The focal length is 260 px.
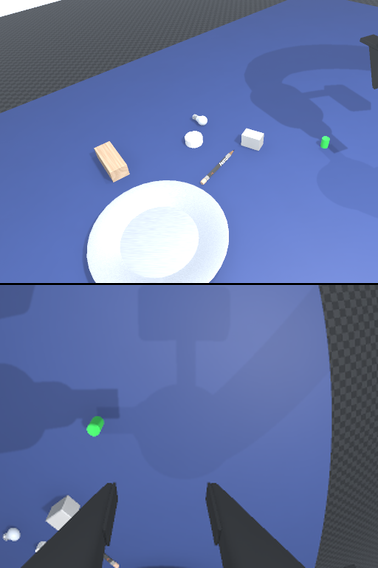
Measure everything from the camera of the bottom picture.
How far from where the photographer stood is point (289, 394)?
268 mm

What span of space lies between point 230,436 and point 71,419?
174 mm

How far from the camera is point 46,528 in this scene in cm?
32.2

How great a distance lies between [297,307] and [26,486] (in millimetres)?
386

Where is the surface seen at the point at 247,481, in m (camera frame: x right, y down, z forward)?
(0.073, 0.068, 0.312)

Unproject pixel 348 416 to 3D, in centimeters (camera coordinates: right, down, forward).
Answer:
(84.8, -5.2, 119.7)

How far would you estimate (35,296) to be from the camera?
0.20 metres

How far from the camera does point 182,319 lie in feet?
0.74

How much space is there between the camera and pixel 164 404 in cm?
26.0

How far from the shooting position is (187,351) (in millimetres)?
239

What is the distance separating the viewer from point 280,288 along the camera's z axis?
0.22 metres

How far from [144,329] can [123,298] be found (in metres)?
0.04

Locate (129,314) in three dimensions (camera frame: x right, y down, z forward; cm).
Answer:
(-5.4, -10.4, 21.9)

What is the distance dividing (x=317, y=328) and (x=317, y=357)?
0.105ft

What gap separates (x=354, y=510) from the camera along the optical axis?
5.036ft

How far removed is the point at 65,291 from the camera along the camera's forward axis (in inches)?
7.91
